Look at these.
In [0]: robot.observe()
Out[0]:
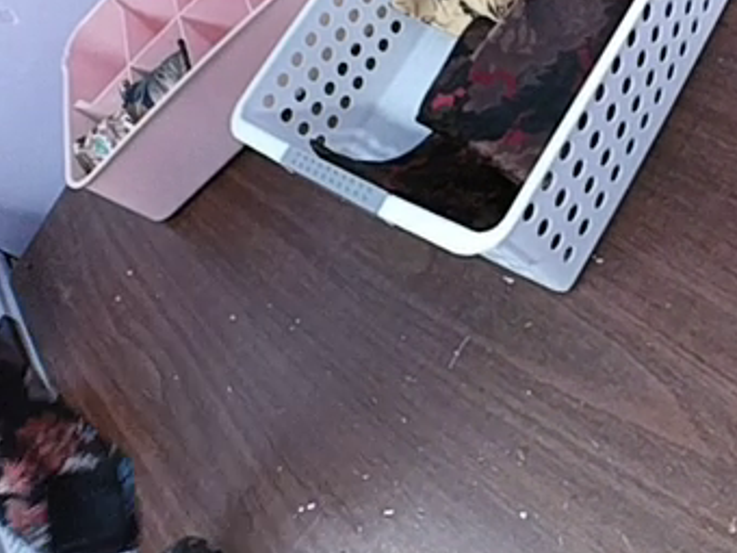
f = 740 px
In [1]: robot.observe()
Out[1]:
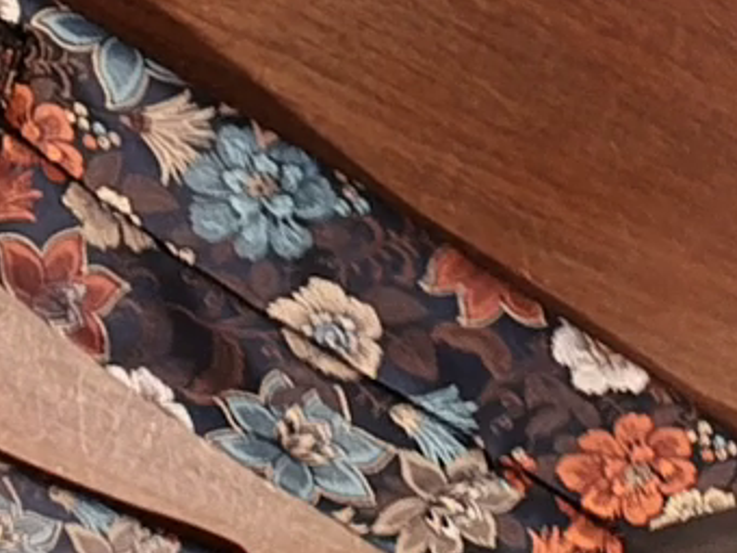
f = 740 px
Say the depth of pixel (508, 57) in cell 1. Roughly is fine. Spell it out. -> one hundred fifty-two millimetres
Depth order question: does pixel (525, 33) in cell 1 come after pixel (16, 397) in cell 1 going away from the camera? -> no
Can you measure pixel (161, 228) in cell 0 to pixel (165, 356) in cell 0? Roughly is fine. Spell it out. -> one hundred thirteen millimetres
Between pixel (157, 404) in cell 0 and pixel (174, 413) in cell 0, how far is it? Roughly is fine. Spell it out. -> twenty-two millimetres
